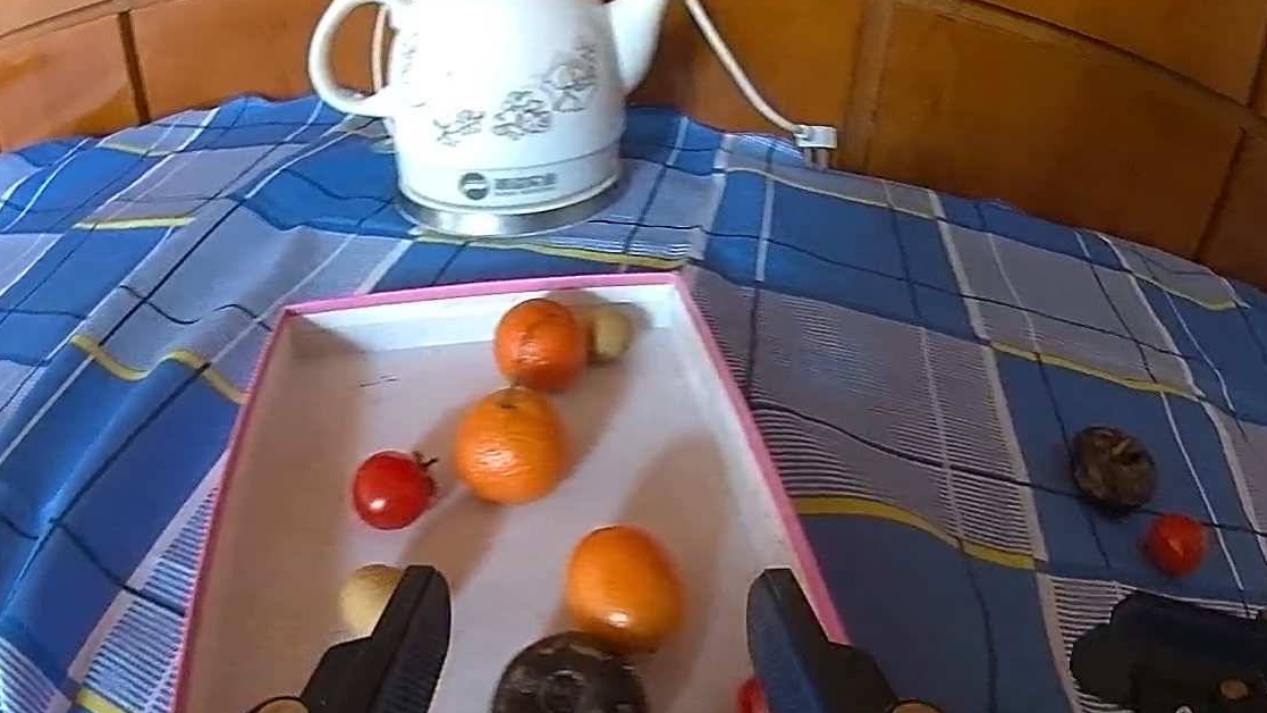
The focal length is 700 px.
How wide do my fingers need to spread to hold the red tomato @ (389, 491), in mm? 30 millimetres.
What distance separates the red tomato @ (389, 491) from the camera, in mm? 229 millimetres.
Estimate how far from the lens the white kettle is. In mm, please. 357 millimetres.
